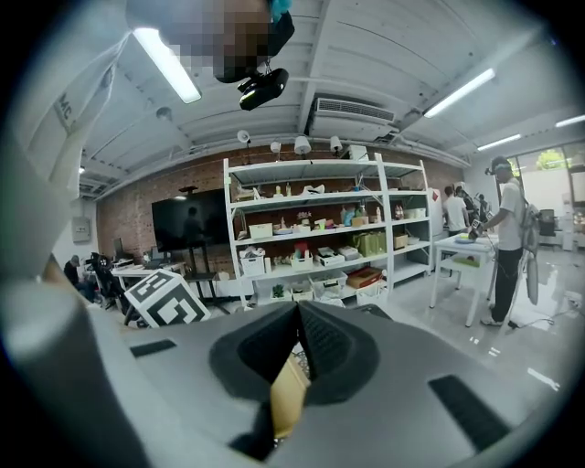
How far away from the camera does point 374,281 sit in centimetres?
174.8

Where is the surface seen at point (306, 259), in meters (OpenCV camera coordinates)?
(0.103, 0.292, 1.471)

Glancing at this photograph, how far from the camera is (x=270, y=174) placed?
1712 millimetres

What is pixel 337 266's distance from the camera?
155.3 centimetres

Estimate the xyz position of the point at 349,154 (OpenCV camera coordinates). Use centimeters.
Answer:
(73.0, -109.2, 170.4)

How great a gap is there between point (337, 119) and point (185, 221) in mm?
2503

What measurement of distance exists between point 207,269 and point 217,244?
1.511 ft

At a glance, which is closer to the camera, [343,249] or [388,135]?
[343,249]

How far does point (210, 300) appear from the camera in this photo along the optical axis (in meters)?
1.966

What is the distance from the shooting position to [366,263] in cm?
226.0

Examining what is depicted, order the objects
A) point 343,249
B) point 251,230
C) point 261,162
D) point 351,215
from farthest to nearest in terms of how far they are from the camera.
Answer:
point 261,162, point 343,249, point 351,215, point 251,230

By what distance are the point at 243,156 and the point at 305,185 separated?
112.2cm

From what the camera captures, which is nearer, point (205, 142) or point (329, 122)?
point (329, 122)

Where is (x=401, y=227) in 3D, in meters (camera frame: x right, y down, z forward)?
(2.090, -0.102, 2.372)

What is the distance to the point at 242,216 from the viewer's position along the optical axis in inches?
77.42

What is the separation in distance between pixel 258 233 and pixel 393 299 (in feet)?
6.413

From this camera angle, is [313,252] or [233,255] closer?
[233,255]

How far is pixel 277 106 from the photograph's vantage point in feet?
5.181

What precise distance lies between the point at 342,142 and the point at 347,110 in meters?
0.602

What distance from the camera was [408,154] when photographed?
2426mm

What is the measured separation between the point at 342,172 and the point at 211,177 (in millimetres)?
2069

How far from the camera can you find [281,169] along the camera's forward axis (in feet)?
5.213

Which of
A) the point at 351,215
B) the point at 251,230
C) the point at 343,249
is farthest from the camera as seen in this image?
the point at 343,249
